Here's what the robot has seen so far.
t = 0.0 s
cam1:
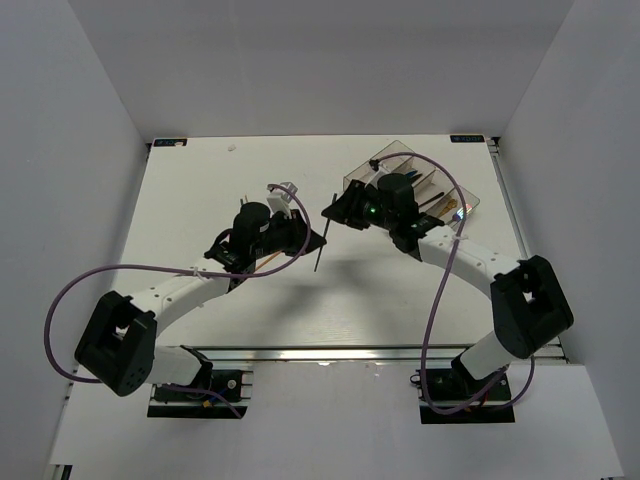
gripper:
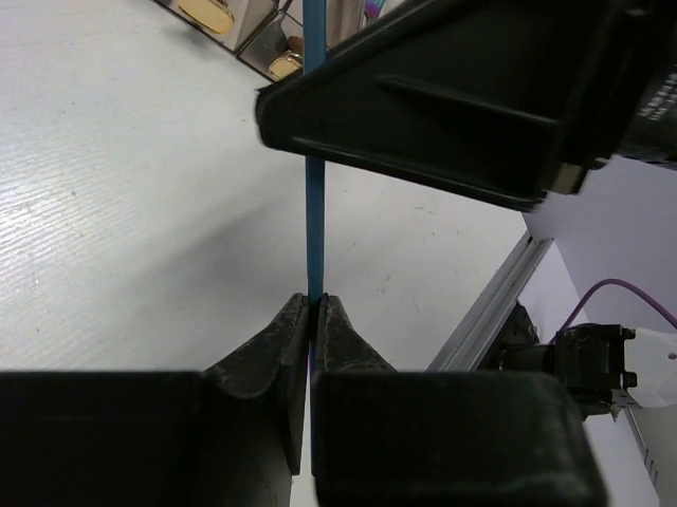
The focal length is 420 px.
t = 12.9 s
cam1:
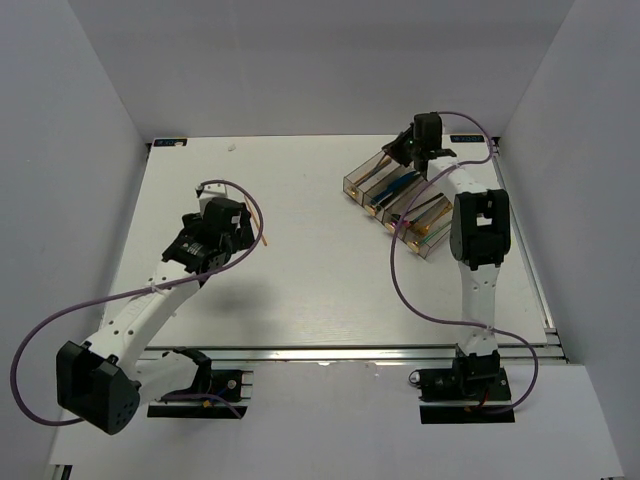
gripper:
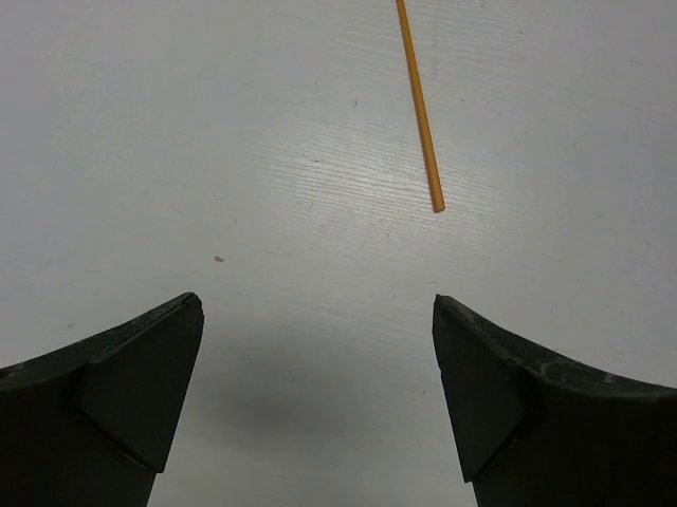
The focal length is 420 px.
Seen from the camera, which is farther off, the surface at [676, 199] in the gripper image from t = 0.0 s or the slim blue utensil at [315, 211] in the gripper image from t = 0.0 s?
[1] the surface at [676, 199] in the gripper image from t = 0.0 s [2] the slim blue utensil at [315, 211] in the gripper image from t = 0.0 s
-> [1] the surface at [676, 199] in the gripper image from t = 0.0 s
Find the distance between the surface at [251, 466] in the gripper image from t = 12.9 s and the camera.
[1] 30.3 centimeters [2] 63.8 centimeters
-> [1] 30.3 centimeters
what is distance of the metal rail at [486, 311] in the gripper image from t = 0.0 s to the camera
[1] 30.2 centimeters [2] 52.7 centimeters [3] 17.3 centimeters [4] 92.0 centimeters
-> [2] 52.7 centimeters
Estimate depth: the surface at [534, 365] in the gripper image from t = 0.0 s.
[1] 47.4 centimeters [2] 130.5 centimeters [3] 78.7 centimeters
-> [1] 47.4 centimeters
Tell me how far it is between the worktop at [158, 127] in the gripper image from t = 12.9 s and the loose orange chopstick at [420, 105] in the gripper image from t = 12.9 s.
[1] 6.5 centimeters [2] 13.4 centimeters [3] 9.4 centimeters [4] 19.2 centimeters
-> [4] 19.2 centimeters
